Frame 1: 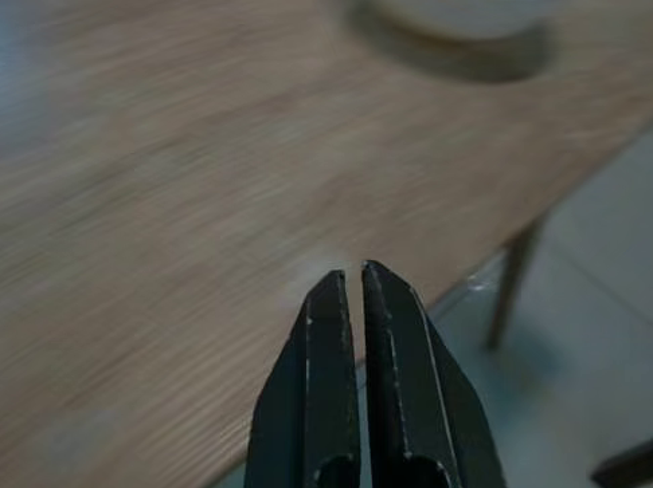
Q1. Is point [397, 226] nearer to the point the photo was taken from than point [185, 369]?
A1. nope

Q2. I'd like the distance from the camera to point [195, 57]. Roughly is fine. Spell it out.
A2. twenty-seven centimetres

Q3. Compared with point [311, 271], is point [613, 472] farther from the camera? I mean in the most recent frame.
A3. yep

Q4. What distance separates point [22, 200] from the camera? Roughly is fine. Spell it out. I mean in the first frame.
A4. twenty-one centimetres

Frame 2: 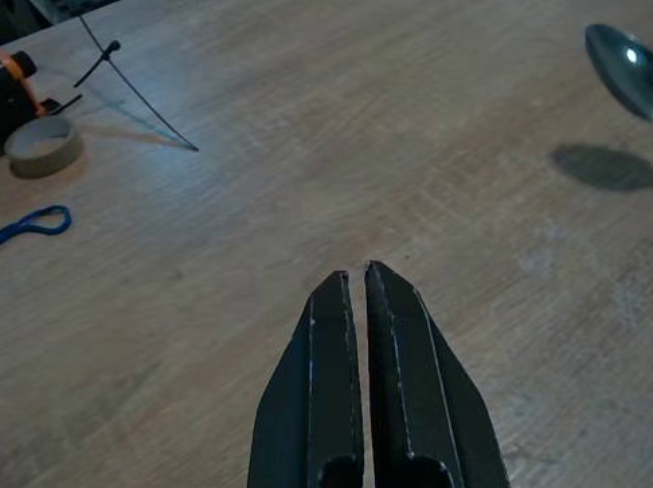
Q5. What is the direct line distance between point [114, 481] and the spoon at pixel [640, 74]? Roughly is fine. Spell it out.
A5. thirty-one centimetres

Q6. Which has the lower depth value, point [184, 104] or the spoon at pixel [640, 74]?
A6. the spoon at pixel [640, 74]

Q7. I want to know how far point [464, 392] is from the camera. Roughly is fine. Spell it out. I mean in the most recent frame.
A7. eight centimetres

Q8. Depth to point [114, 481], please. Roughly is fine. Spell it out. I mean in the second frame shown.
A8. twenty-two centimetres

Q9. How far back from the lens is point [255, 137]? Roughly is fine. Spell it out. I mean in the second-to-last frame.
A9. twenty-four centimetres

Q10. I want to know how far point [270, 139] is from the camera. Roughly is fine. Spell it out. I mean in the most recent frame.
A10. thirty-seven centimetres

